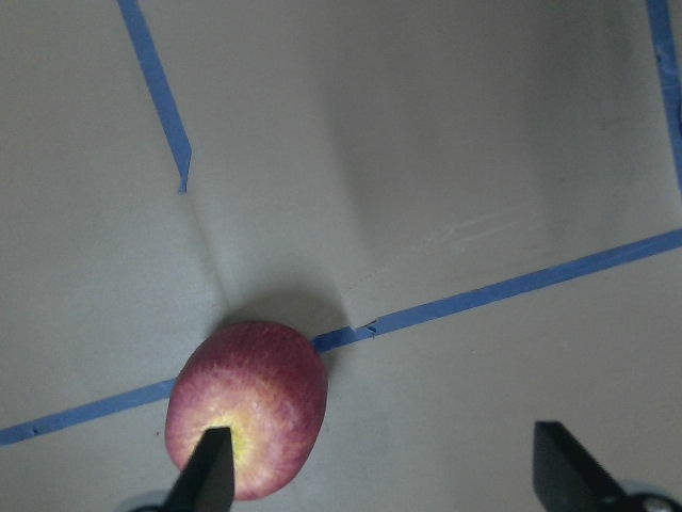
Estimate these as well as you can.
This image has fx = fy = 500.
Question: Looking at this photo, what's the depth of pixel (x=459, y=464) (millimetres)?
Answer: 288 millimetres or so.

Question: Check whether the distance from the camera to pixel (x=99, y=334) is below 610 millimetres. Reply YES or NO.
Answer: YES

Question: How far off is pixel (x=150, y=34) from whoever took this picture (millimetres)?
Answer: Somewhere near 237 millimetres.

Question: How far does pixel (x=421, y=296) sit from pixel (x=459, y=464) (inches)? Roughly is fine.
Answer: Roughly 4 inches.

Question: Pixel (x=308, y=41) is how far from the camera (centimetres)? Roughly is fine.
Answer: Roughly 24 centimetres.

